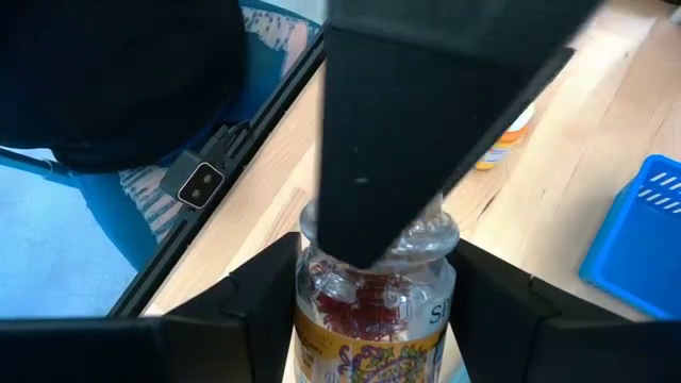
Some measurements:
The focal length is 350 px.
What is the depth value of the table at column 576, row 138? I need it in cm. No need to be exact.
33 centimetres.

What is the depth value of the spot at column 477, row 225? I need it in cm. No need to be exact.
33 centimetres.

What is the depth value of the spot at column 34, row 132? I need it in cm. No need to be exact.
50 centimetres.

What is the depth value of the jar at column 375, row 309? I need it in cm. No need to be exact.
7 centimetres.

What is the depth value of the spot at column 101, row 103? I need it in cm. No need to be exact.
50 centimetres.

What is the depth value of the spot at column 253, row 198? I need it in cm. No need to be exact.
37 centimetres.

